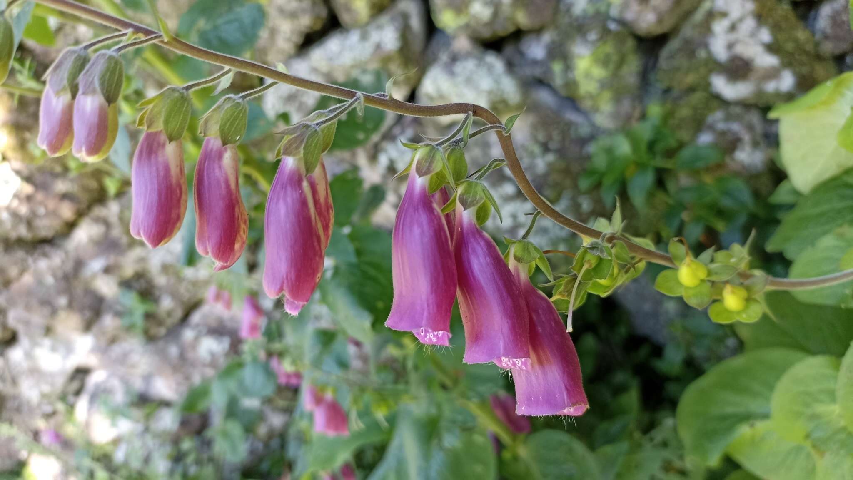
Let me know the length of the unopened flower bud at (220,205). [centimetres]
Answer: That's around 4 centimetres.
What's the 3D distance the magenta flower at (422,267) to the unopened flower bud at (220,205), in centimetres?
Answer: ~6 centimetres
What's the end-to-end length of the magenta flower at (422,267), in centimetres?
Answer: About 5 centimetres.
